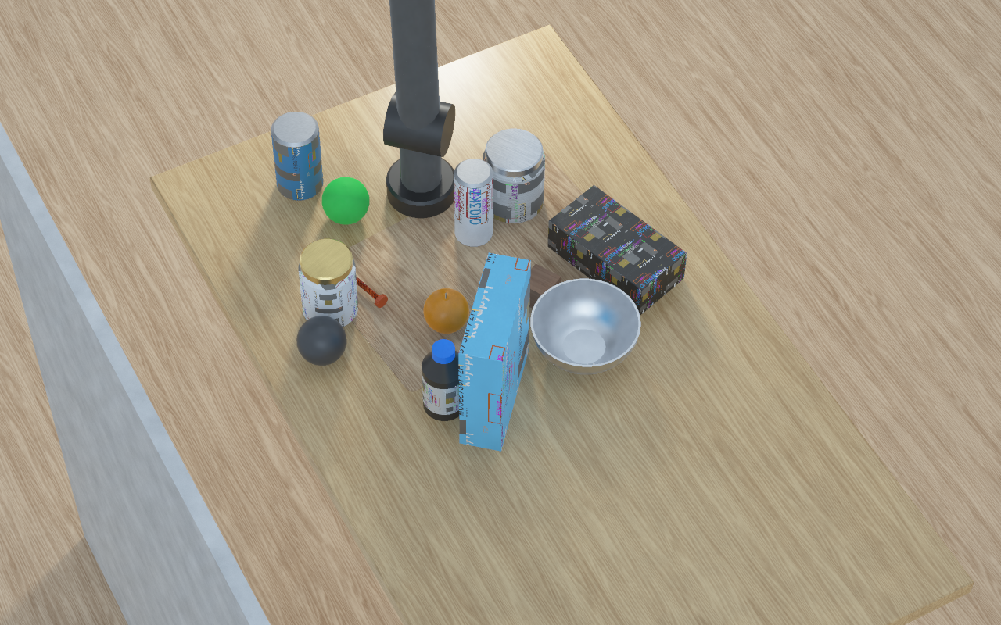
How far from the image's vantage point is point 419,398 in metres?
2.976

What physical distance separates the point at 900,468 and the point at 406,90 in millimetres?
1359

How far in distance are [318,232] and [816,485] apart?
2.565 ft

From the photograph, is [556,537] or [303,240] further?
[303,240]

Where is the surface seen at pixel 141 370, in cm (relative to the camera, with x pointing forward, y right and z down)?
(401.3, -63.9, 10.4)

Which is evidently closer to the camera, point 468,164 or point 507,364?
point 507,364

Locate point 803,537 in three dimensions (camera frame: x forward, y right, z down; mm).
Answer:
(2850, 384, 286)

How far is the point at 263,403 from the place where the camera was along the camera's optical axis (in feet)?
13.030

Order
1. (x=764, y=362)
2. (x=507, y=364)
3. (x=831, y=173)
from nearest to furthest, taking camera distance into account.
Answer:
(x=507, y=364) < (x=764, y=362) < (x=831, y=173)

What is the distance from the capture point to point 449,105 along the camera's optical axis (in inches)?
120.05

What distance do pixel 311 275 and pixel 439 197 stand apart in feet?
0.886

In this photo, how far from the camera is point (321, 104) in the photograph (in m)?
4.404

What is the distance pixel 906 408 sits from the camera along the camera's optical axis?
3976 mm

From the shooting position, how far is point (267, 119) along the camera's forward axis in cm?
437.9

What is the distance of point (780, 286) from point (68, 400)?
57.70 inches

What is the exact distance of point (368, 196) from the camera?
313.2 centimetres

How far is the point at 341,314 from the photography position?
9.887 feet
